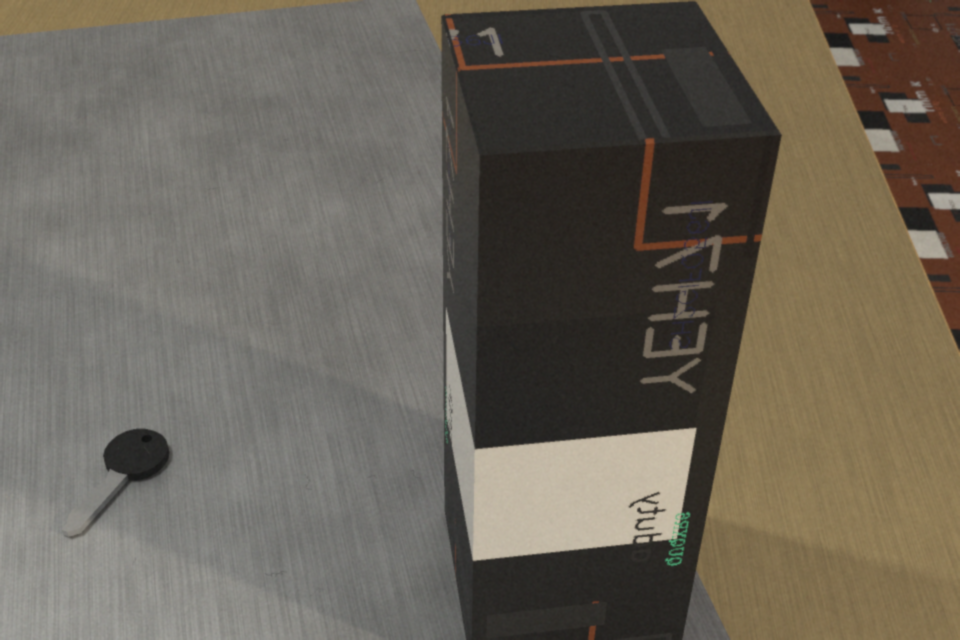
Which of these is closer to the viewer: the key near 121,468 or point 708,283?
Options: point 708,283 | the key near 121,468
point 708,283
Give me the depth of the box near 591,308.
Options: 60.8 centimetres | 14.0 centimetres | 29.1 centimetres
29.1 centimetres
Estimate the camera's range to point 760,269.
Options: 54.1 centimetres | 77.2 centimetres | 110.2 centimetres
54.1 centimetres
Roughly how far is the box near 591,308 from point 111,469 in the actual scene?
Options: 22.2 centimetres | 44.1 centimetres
22.2 centimetres
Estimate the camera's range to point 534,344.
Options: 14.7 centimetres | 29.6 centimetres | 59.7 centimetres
29.6 centimetres
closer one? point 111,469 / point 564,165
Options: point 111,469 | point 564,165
point 564,165
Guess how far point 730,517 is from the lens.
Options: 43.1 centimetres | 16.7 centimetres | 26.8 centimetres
43.1 centimetres
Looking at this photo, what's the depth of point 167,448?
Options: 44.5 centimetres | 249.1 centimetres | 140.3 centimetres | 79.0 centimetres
44.5 centimetres
